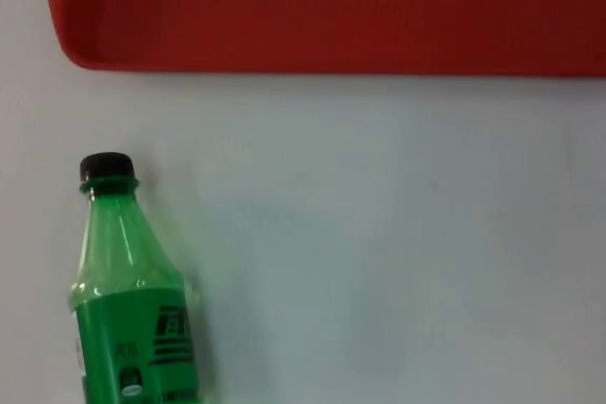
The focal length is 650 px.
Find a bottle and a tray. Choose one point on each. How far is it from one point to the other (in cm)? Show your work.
Bottle: at (127, 298), depth ≈ 32.8 cm
Tray: at (531, 37), depth ≈ 35.1 cm
Offset across the image ≈ 25.3 cm
Depth offset = 35.1 − 32.8 = 2.3 cm
Distance = √(offset across the image² + depth offset²) = √(25.3² + 2.3²) = 25.4 cm
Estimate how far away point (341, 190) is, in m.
0.37
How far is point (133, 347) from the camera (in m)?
0.32
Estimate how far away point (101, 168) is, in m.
0.36
